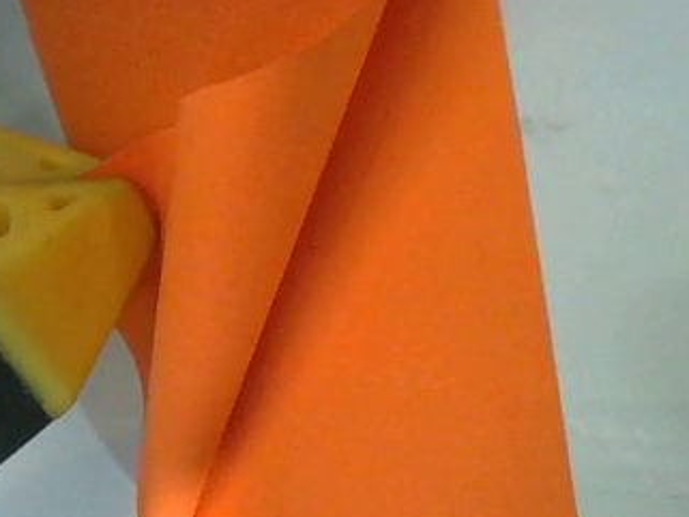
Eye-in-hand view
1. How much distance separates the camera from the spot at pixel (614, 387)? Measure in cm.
10.3
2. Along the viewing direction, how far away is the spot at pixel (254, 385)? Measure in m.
0.151
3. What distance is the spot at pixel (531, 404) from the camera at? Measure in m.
0.113
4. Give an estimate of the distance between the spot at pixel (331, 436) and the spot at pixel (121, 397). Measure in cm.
6.7
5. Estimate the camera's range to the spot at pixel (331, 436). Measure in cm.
14.1
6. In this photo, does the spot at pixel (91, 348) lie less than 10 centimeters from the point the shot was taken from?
No
